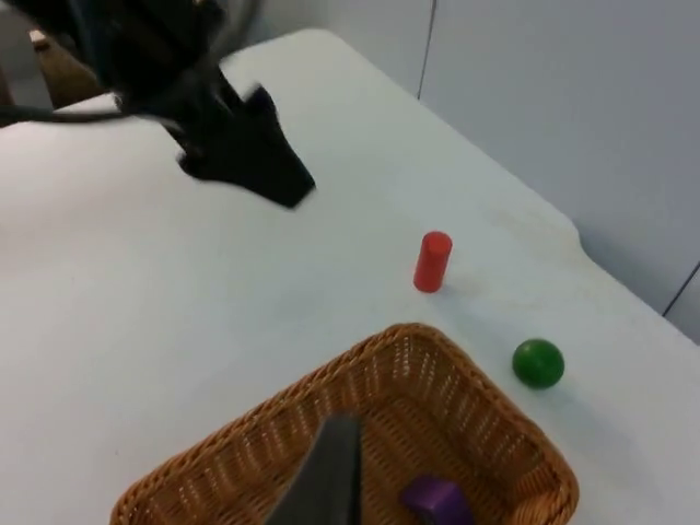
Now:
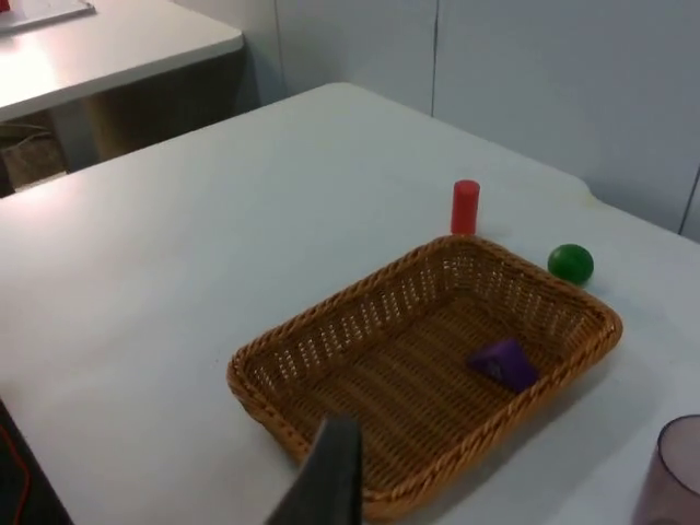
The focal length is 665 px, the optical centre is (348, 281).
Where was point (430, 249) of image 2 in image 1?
[380, 344]
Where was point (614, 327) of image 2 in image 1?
[568, 498]
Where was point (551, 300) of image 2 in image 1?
[507, 433]
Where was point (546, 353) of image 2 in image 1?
[491, 489]
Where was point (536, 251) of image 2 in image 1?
[506, 328]
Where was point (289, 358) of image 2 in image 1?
[192, 487]
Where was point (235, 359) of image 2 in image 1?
[122, 505]
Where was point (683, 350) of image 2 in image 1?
[643, 495]
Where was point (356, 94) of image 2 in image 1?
[335, 52]
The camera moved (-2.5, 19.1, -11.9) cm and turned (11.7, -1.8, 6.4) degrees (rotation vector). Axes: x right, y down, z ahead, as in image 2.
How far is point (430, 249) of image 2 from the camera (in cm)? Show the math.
Match in image 1: (380, 344)
Lens distortion: small
With the camera's turn undone = (380, 344) rotated by (-11.7, 1.8, -6.4) degrees = (418, 480)
Shift in y = 480 - 249 = 231 px
Pixels from centre = 480 - 281 = 199 px
Depth = (focal length * move down - pixels from centre * move ahead) / shift = (665 * 19.1 - 199 * (-11.9)) / 231 = (12701.5 - (-2368.1)) / 231 = 15069.6 / 231 = 65.2 cm
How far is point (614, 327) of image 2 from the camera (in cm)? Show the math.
Match in image 1: (568, 498)
Lens distortion: small
With the camera's turn undone = (568, 498) rotated by (-11.7, 1.8, -6.4) degrees = (646, 634)
Shift in y = 634 - 327 = 307 px
Pixels from centre = 634 - 281 = 353 px
Depth = (focal length * move down - pixels from centre * move ahead) / shift = (665 * 19.1 - 353 * (-11.9)) / 307 = (12701.5 - (-4200.7)) / 307 = 16902.2 / 307 = 55.1 cm
